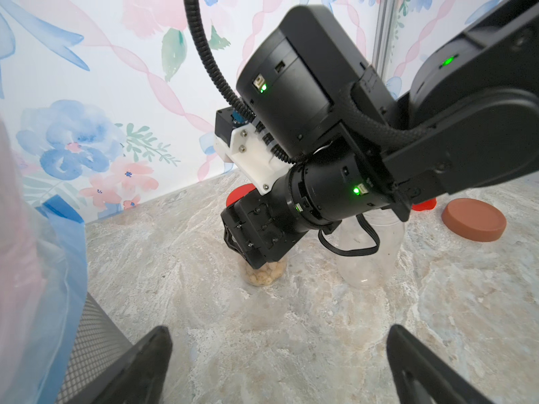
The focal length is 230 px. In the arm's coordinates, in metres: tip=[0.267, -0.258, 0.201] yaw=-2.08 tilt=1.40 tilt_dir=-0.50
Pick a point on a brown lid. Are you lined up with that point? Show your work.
Brown lid: at (473, 219)
Spot straight below the gripper: below the picture
Error right in the picture ≈ 0.300 m
Error up in the picture ≈ 0.233 m
Picture right, in the arm's axes = (cos(yaw), sin(yaw)) = (cos(-2.08), sin(-2.08)) = (-0.487, -0.873)
Picture up, in the arm's axes = (-sin(yaw), cos(yaw)) = (0.873, -0.487)
Move = error right × picture right + error up × picture up = 0.300 × (-0.487, -0.873) + 0.233 × (0.873, -0.487) = (0.057, -0.375) m
New position = tip + move = (0.267, -0.258) + (0.057, -0.375) = (0.324, -0.633) m
Length of the move = √(0.057² + (-0.375)²) = 0.379 m
Lined up (within 0.02 m)? 0.379 ≥ 0.02, so no
